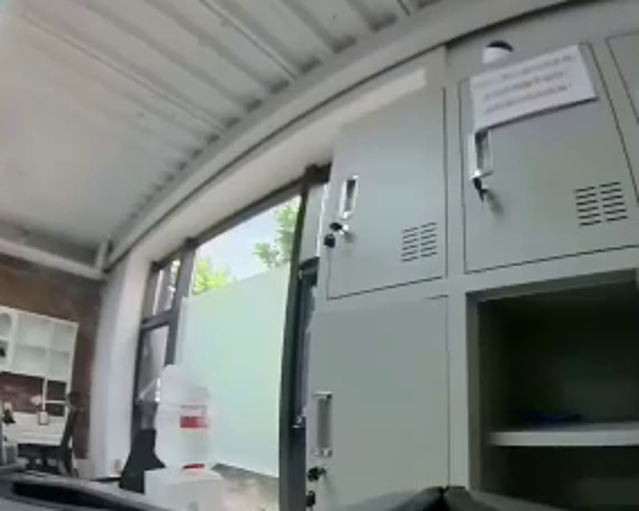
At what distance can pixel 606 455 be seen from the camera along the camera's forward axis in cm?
45.4

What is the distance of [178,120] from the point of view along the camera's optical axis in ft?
7.927

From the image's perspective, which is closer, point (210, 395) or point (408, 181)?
point (408, 181)

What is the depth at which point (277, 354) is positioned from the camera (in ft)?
6.374

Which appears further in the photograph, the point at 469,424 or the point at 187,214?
the point at 187,214

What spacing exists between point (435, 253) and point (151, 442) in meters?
2.150

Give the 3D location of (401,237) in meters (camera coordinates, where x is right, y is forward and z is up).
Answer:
(0.138, 0.582, 0.033)

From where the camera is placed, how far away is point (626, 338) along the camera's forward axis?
0.500 meters

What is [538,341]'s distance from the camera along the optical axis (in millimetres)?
645

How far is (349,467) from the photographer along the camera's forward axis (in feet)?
1.566

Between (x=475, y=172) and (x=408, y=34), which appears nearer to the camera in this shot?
(x=475, y=172)

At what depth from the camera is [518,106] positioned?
19.81 inches

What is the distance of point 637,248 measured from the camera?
29.6cm

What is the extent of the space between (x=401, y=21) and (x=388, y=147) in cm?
121.8

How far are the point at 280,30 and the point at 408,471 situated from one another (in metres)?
1.979

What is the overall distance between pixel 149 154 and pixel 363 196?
2.615 m

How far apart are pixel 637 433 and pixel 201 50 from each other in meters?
2.359

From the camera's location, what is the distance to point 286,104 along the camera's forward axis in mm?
1927

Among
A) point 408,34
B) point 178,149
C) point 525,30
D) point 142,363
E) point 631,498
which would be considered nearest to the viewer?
point 631,498

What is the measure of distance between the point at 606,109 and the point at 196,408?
5.776ft

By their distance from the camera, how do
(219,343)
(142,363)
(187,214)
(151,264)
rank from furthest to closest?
(151,264) → (142,363) → (187,214) → (219,343)

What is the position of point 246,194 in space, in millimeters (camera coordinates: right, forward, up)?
(-528, 2599, 435)

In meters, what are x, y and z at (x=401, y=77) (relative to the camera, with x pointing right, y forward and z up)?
(0.323, 1.487, 0.820)
